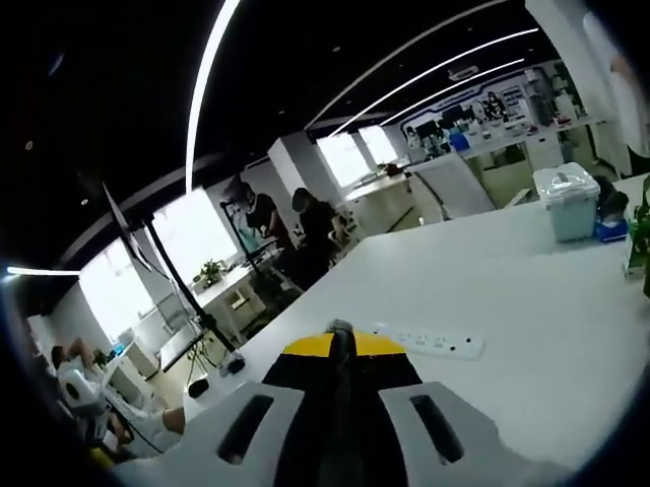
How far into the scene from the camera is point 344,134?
5.240 metres

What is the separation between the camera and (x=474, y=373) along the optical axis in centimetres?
23.6

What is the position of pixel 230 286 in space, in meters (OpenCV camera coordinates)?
(-1.092, 0.519, 1.949)

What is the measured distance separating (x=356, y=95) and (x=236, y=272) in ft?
13.658

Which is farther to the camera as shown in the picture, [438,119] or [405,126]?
[405,126]

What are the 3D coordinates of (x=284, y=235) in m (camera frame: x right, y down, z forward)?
(-0.657, 0.001, 2.638)

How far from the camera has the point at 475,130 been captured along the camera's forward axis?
2188 mm

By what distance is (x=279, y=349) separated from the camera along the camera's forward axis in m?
0.581

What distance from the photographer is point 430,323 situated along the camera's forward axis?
15.96 inches

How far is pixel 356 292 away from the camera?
0.695m

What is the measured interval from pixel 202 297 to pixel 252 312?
3.807 feet

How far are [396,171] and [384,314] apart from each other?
3.589 m

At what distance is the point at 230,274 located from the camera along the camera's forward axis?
2.694 m

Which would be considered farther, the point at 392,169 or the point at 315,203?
the point at 392,169

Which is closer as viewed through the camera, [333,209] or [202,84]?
[202,84]

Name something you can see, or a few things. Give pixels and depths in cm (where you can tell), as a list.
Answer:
- lidded plastic box (569, 198)
- white table (528, 304)
- white power strip (427, 343): 35.9 cm

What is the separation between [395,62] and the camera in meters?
2.913

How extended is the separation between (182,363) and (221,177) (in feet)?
12.772
